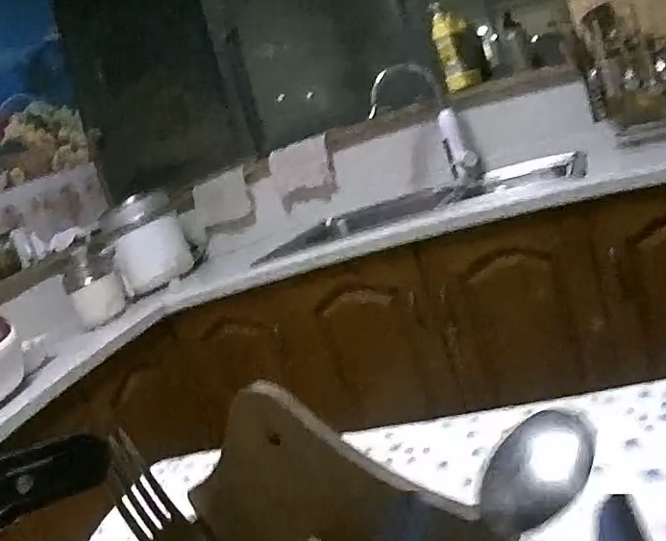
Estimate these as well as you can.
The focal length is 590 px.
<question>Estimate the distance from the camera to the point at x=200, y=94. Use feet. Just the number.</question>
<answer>7.0</answer>
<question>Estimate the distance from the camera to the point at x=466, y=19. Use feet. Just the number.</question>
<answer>5.5</answer>
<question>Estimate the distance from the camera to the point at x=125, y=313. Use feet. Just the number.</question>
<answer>5.4</answer>
